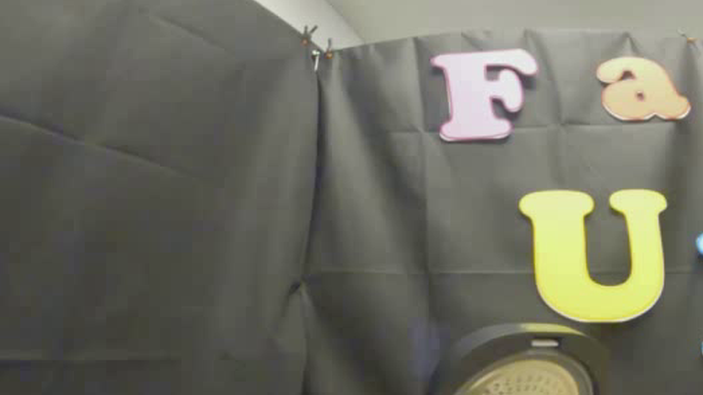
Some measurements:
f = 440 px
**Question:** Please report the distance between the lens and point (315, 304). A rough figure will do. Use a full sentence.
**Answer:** The distance from the camera to point (315, 304) comes out to 1.03 m.

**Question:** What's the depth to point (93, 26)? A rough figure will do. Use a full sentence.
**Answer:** Relative to the camera, point (93, 26) sits at a depth of 0.68 m.

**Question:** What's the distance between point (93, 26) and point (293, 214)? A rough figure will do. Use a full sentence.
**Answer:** Point (93, 26) and point (293, 214) sit about 0.71 m from each other.

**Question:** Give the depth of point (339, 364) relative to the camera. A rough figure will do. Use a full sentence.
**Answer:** Point (339, 364) sits 0.95 m from the camera.

